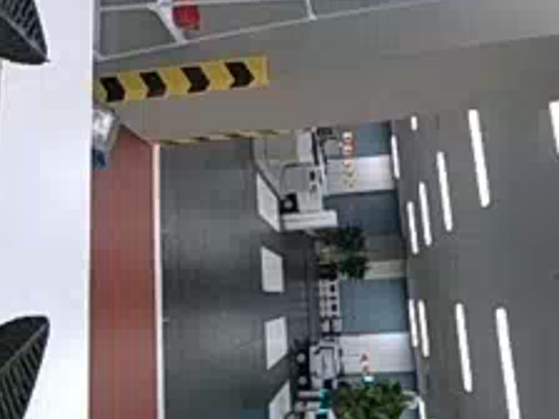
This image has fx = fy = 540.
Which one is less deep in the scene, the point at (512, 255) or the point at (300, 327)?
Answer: The point at (512, 255)
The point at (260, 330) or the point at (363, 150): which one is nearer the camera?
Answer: The point at (260, 330)
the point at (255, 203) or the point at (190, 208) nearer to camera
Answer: The point at (190, 208)
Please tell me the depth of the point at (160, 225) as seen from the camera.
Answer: 3.36m
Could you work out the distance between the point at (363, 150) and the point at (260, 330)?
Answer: 8.11m
